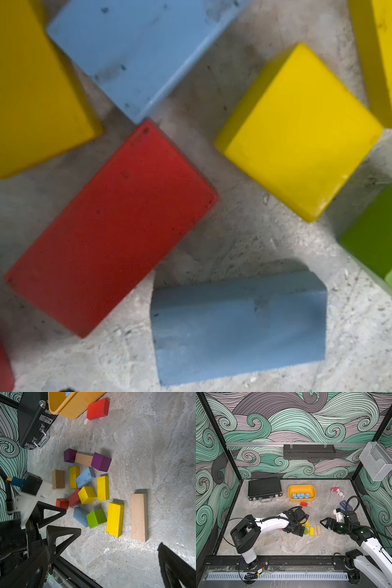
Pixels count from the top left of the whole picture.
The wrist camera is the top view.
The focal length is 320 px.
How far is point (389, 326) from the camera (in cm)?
13.9
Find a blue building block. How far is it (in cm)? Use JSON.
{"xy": [237, 327], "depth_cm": 11.0}
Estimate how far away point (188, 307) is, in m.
0.105
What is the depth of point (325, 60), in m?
0.103
